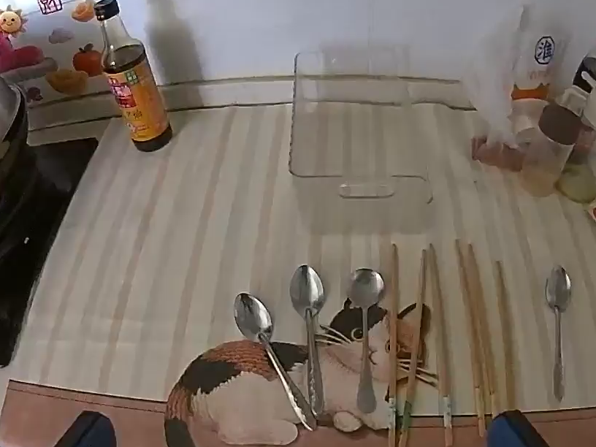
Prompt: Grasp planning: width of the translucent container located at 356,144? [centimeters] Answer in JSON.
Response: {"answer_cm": 17.5}

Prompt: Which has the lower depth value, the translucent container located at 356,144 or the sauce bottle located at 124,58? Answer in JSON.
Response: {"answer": "sauce bottle"}

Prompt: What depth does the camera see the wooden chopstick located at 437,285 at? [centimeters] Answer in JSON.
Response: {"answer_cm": 46.8}

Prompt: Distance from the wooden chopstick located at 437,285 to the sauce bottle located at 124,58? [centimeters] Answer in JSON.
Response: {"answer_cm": 44.9}

